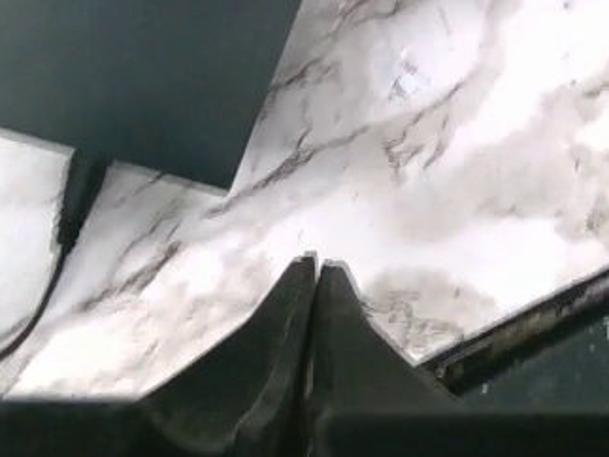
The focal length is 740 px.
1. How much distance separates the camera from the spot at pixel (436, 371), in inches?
Approximately 9.3 in.
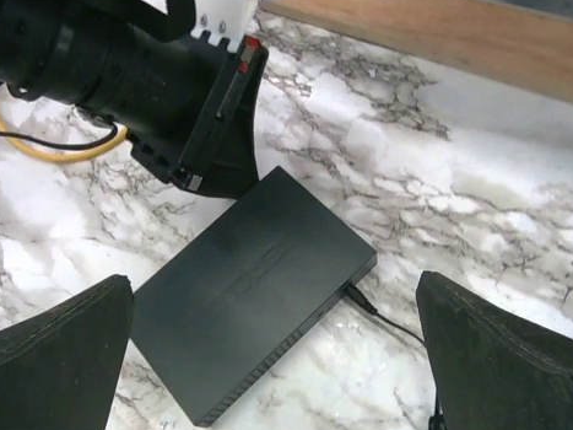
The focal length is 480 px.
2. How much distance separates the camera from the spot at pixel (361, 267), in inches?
Approximately 12.3 in.
